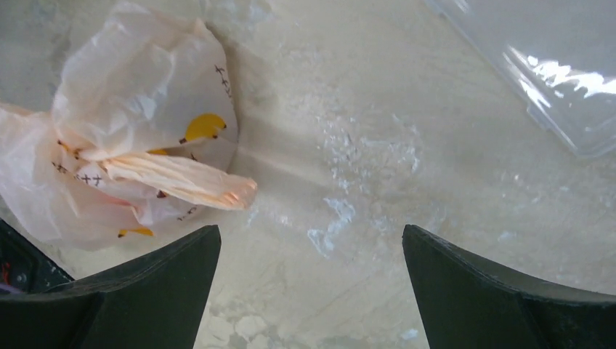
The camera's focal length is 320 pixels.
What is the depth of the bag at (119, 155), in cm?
29.0
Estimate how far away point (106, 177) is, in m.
0.267
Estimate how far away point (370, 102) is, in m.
0.278
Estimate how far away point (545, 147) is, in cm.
22.8
